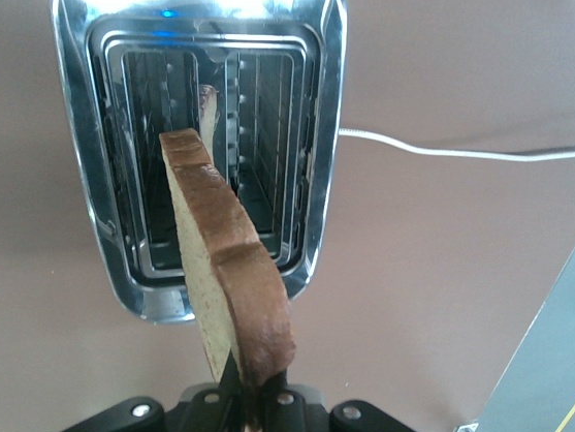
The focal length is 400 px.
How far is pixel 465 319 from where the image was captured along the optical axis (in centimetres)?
68.5

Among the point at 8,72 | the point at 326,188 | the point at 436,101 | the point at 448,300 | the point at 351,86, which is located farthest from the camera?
the point at 448,300

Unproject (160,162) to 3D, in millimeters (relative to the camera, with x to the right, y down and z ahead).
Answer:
(-85, -36, 268)

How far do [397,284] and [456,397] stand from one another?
392 millimetres

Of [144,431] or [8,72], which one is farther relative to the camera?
[8,72]

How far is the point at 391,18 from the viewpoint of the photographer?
15.84 inches

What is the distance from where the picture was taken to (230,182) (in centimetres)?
34.7

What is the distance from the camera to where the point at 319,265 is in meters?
0.543

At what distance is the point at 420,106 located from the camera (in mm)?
460

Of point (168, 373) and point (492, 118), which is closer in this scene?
point (492, 118)

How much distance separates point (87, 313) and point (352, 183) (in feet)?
1.199

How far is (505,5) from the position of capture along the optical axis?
16.69 inches

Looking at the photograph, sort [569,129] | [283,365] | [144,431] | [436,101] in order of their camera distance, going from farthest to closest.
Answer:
[569,129] > [436,101] > [283,365] > [144,431]

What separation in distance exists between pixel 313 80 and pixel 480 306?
1.949 feet

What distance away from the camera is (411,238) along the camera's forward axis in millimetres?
558

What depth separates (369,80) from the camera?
1.407 ft

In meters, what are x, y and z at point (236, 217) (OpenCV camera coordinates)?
(-0.019, 0.001, 0.148)

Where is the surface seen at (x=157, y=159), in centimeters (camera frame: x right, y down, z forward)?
(-8.6, -3.7, 26.4)

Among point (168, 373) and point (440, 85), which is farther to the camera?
point (168, 373)

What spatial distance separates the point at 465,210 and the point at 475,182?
0.140 feet

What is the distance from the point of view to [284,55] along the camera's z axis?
0.223m

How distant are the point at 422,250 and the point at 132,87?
47.2 cm

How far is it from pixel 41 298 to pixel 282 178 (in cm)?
36.1
